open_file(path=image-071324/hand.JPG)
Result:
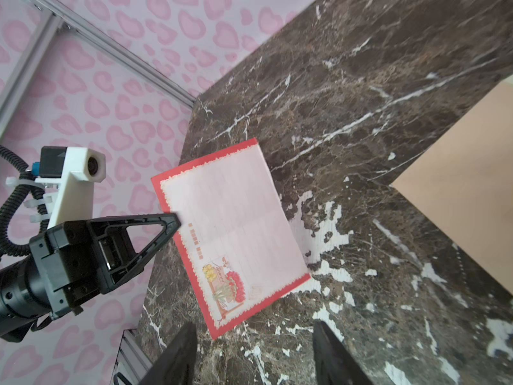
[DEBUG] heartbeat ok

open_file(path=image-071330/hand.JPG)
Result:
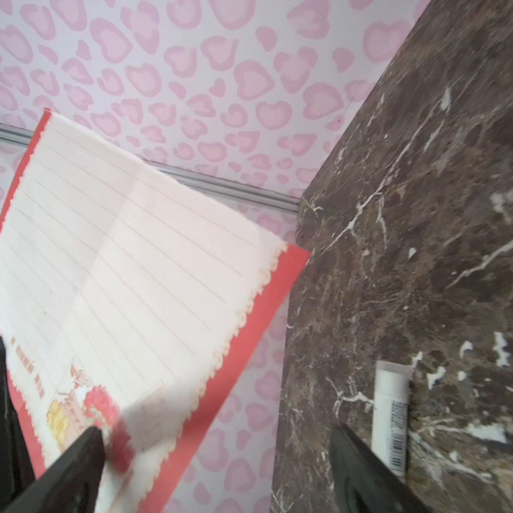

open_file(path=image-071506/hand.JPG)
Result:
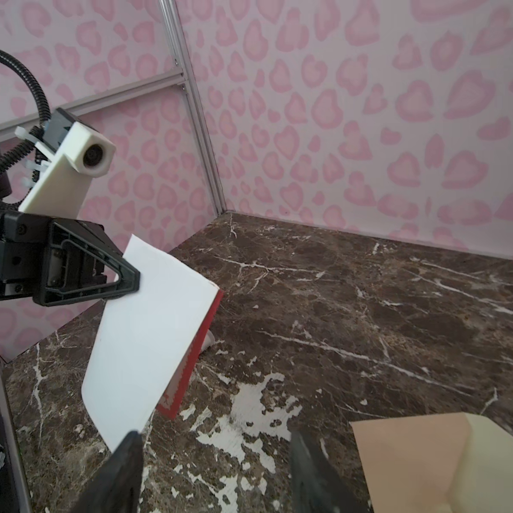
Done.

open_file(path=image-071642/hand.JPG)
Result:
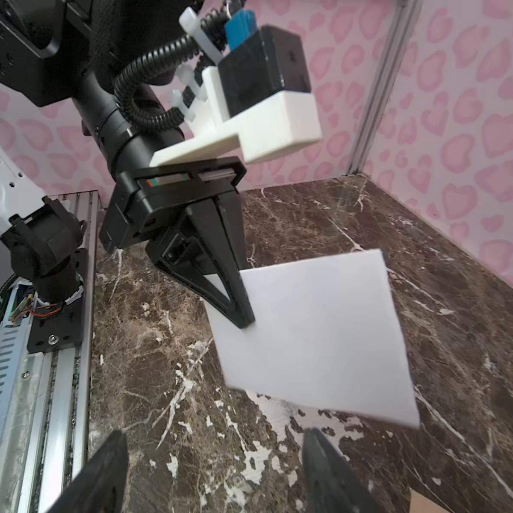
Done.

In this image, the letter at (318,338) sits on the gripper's right.
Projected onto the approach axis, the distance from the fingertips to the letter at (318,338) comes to 6.0 centimeters.
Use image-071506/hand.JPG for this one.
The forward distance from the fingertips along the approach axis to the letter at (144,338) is 10.1 centimeters.
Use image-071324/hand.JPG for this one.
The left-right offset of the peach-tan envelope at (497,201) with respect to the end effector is 19.0 centimeters to the right.
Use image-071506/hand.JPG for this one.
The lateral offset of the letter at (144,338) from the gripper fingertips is 4.9 centimeters to the left.
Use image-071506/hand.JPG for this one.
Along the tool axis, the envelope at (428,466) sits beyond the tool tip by 9.8 centimeters.
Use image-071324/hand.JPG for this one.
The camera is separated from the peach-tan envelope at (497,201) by 16.6 centimeters.
